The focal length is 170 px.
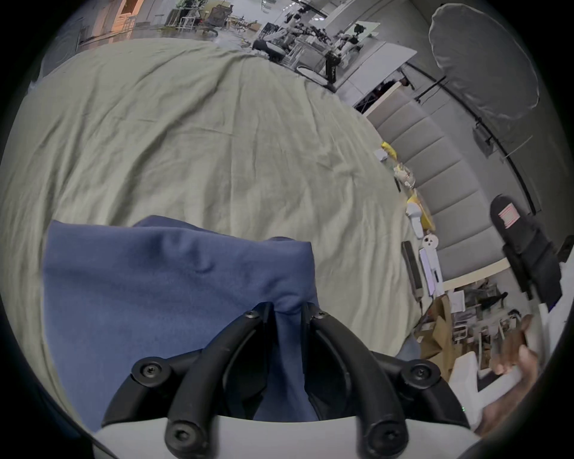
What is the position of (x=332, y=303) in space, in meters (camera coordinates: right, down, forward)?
(0.055, 0.088, 0.188)

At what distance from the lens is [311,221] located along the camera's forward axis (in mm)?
225

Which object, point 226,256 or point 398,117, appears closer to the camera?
point 226,256

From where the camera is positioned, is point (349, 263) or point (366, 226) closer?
point (349, 263)

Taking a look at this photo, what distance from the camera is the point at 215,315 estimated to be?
117 millimetres

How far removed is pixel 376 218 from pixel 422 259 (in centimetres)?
29.1

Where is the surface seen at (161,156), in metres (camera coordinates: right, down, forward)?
(-0.137, -0.081, 0.142)

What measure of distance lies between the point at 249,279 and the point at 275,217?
0.275 feet

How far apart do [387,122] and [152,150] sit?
115.9 cm

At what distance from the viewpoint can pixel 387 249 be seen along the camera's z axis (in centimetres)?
31.9

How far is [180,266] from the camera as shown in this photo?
0.116 metres

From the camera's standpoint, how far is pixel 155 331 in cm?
8.6

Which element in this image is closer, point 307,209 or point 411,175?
point 307,209

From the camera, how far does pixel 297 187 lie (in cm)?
23.6

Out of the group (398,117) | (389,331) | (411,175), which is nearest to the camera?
(389,331)

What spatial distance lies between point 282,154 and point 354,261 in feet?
0.651

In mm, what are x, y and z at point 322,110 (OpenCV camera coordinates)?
(118, -405, 476)

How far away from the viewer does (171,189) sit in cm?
13.9

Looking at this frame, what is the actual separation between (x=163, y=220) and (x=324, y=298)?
18.7 centimetres

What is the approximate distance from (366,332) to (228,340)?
21.7 cm

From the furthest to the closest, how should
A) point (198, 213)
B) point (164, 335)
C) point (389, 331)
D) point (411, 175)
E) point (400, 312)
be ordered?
point (411, 175), point (400, 312), point (389, 331), point (198, 213), point (164, 335)

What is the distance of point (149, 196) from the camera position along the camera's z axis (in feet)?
0.406

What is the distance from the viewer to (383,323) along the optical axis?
0.739ft
